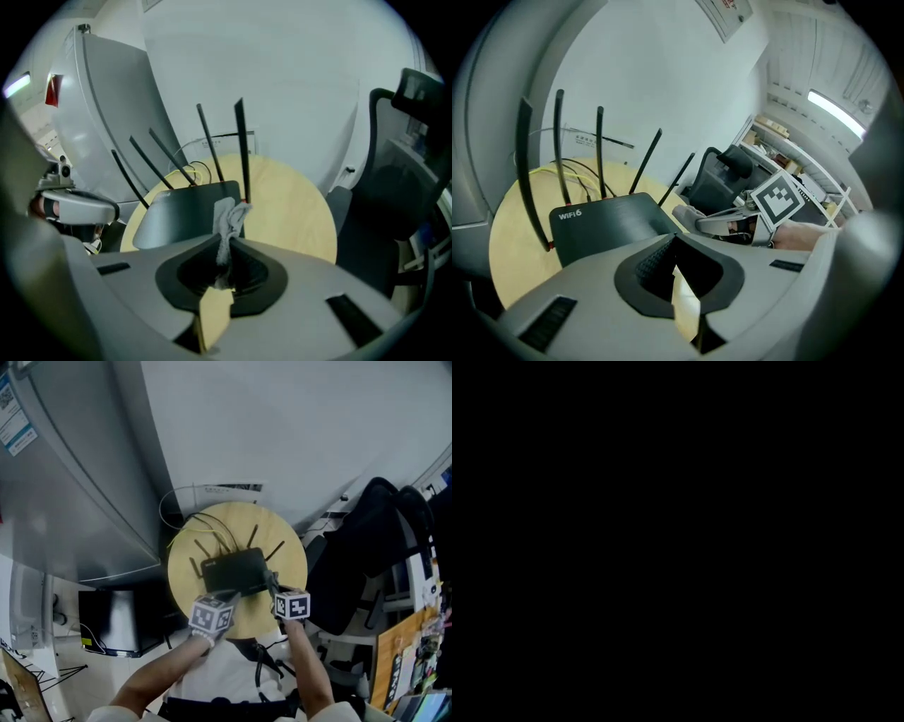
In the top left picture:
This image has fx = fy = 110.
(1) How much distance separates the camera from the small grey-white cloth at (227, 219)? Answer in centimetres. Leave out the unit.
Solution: 11.6
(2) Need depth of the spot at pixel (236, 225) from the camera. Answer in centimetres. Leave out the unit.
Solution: 11.1
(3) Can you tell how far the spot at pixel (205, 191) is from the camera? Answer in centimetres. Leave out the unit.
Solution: 26.0
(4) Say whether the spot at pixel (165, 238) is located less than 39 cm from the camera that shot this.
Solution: Yes.
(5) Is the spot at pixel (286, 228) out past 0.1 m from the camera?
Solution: Yes.
